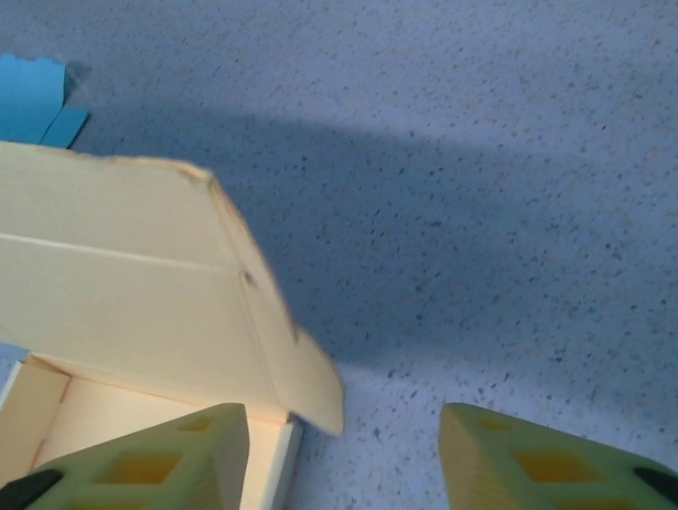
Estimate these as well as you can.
How much farther from the camera is the spot at pixel (440, 268) than the spot at pixel (67, 343) (centimetres)? Return JSON.

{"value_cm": 5.3}

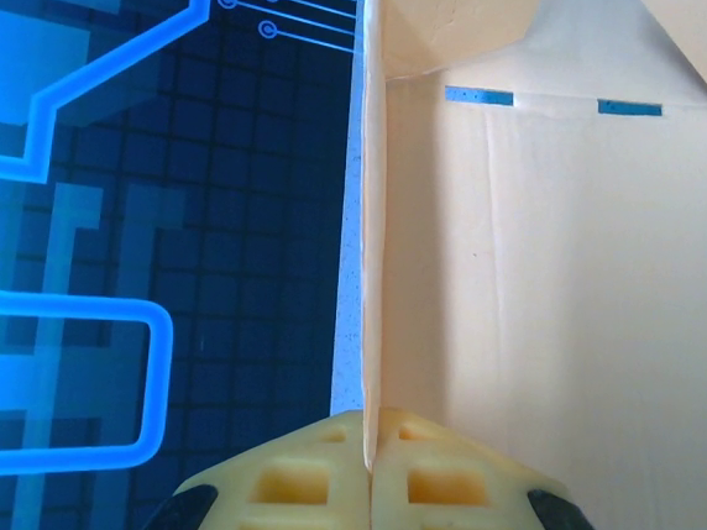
How much farther from the camera is the spot at pixel (53, 258) than the spot at pixel (403, 479) (centimetres)? Return JSON.

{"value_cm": 31.1}

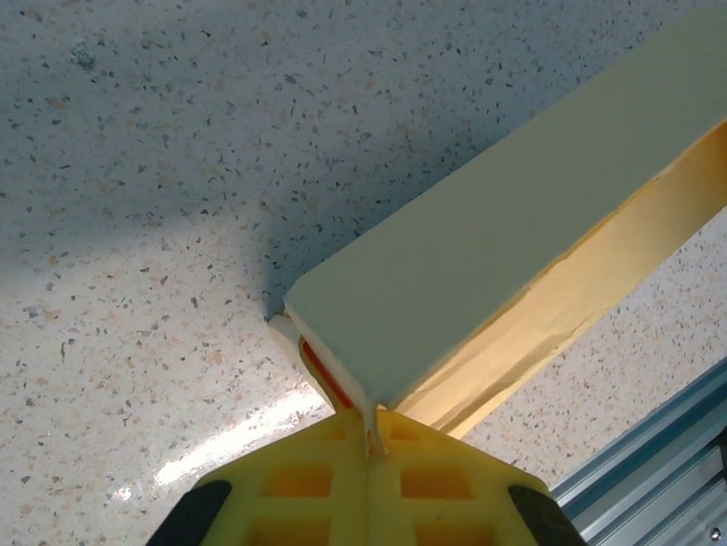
How much farther from the camera is the spot at pixel (442, 89) than the spot at pixel (150, 151) (centimetres)? Return JSON.

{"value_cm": 4.1}

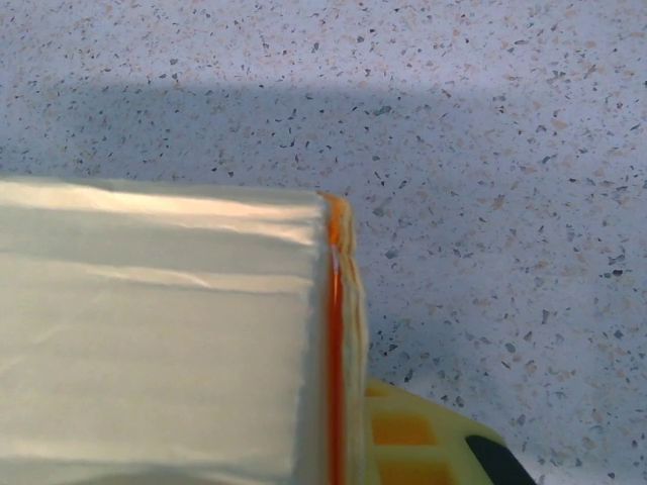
How much farther from the camera is the spot at pixel (246, 128) than the spot at pixel (432, 188) (centimetres)? Return JSON.

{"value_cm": 2.4}

